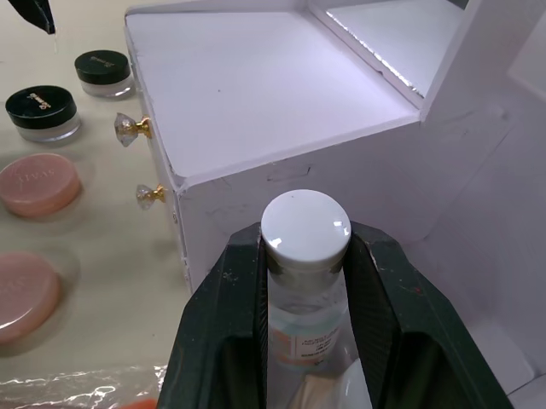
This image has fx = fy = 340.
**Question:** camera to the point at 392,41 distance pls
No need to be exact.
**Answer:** approximately 22 centimeters

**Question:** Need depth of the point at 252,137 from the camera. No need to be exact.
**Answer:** approximately 14 centimeters

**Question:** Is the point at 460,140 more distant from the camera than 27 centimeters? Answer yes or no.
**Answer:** no

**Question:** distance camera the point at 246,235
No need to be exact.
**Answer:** approximately 9 centimeters

